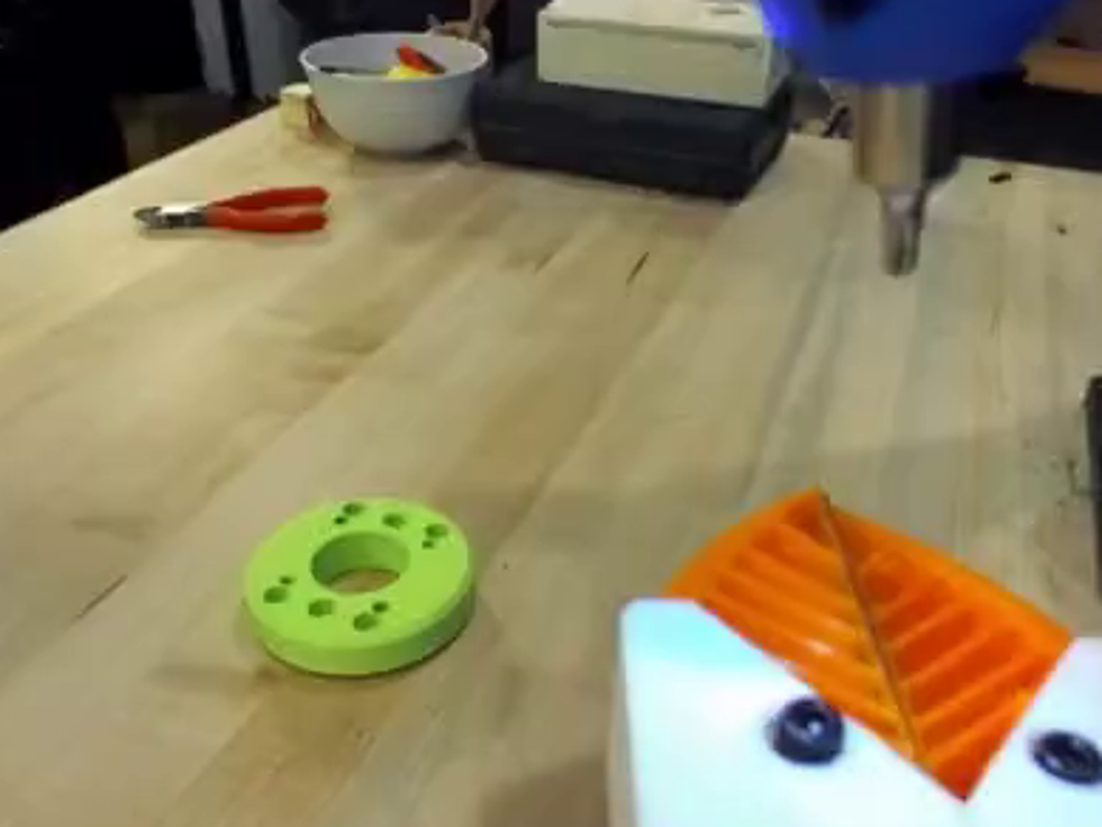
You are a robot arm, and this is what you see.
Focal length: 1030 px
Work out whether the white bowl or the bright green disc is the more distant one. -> white bowl
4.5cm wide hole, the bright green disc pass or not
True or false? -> false
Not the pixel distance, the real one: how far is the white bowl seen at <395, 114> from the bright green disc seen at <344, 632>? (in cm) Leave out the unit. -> 55.3
